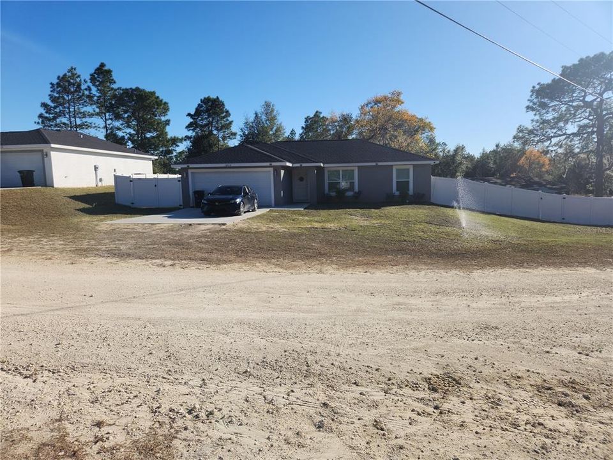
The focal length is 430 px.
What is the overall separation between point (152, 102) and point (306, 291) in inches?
2017

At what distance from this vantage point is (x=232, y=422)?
3.46 metres

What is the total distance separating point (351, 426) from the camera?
3.42 m

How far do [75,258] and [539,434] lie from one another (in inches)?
425

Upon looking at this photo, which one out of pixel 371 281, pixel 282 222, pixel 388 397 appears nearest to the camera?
pixel 388 397

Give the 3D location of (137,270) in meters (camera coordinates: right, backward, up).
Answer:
(-3.70, -9.34, -0.89)

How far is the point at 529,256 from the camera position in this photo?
36.9 ft

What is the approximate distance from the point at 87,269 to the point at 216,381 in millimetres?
6616

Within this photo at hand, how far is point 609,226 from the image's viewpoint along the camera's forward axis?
21.8 meters

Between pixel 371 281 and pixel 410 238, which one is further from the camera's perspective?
pixel 410 238

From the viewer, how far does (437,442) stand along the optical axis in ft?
10.6

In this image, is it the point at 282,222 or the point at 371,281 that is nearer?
the point at 371,281

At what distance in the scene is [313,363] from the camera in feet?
14.8

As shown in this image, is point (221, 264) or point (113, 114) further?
point (113, 114)

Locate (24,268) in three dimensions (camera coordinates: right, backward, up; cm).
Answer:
(-635, -962, -87)

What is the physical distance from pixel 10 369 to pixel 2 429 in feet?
3.90

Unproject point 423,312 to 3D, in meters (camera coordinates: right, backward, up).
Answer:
(1.73, -6.32, -1.22)

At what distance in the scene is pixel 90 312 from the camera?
6195 millimetres

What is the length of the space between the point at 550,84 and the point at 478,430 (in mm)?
42663

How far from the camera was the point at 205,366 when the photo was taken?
4438mm

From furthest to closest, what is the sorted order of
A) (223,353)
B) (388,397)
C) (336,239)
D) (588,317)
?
(336,239)
(588,317)
(223,353)
(388,397)

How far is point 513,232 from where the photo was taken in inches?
627

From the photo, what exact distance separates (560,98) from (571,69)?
2.63 metres
